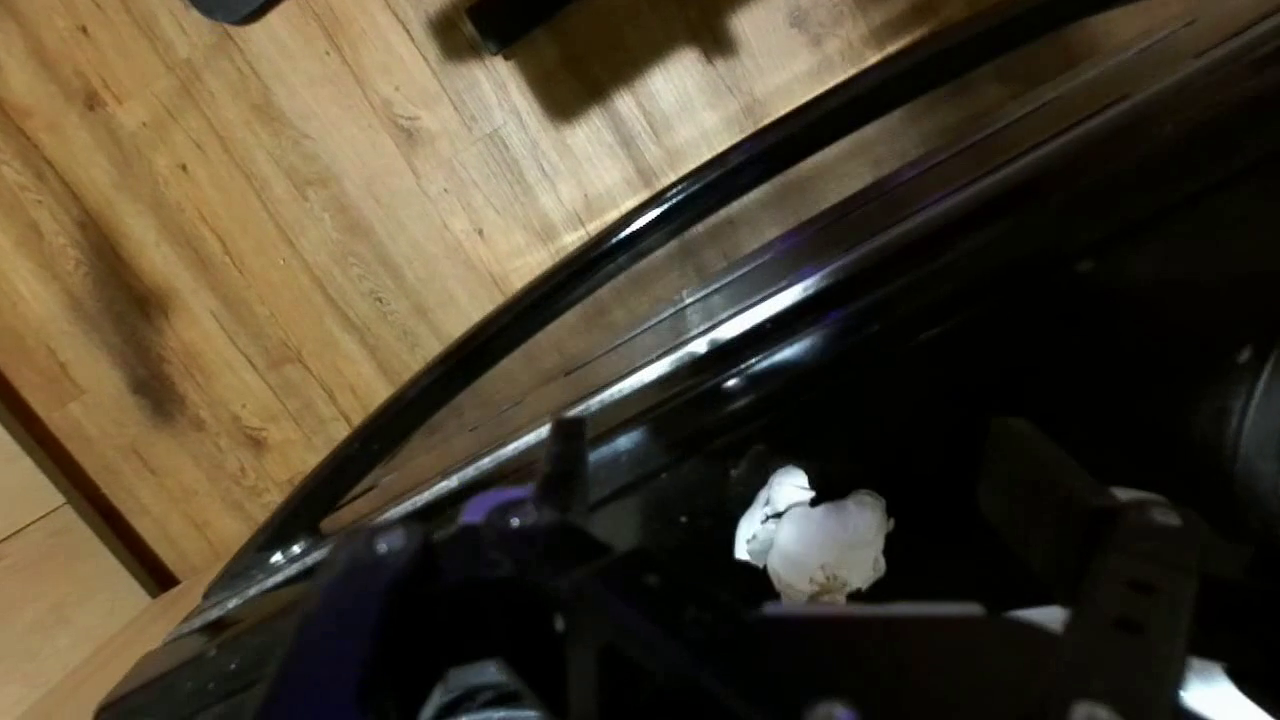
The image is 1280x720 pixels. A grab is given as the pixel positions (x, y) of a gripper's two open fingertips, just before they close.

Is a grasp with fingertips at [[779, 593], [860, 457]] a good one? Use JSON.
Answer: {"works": true}

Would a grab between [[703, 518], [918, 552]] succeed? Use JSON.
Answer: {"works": true}

